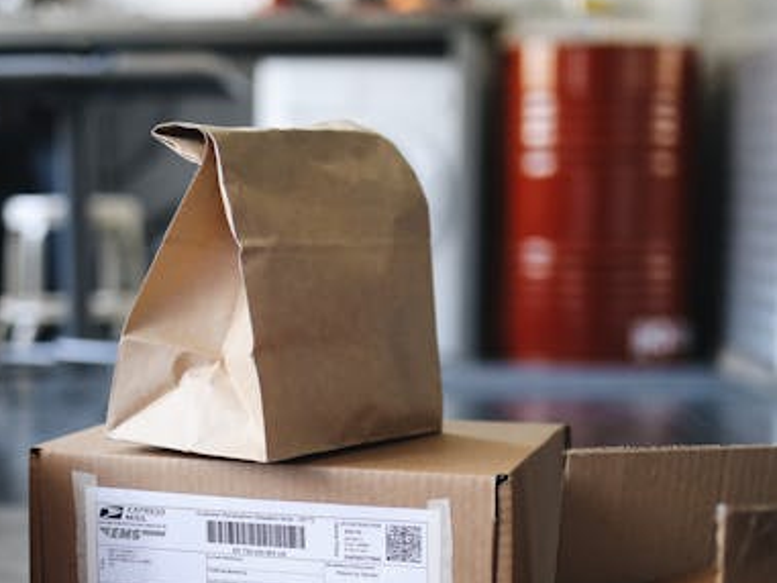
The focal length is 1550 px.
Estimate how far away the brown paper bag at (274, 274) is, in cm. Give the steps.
Edges: (274, 128), (274, 462)
Physical size ≈ 25.6 cm
Size in the image = 462 - 128 = 334 px
Distance from the camera = focal length × physical size / size in the image = 1550 × 25.6 / 334 = 118.8 cm
